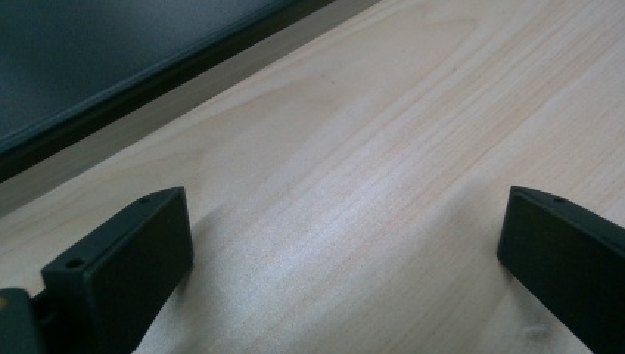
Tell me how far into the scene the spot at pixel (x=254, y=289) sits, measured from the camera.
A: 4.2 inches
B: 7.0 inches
A
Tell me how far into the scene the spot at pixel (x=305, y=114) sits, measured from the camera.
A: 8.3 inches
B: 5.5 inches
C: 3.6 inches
B
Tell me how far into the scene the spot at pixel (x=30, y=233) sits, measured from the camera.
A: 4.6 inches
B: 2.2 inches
A
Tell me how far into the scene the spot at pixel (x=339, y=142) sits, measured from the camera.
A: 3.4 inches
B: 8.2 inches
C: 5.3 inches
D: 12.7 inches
C
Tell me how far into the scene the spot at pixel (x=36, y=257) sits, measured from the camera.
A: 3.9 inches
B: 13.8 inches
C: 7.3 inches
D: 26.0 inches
A
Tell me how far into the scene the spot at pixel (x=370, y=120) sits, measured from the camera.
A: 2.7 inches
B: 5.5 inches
B
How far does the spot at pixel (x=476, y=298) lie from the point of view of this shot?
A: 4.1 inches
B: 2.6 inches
A
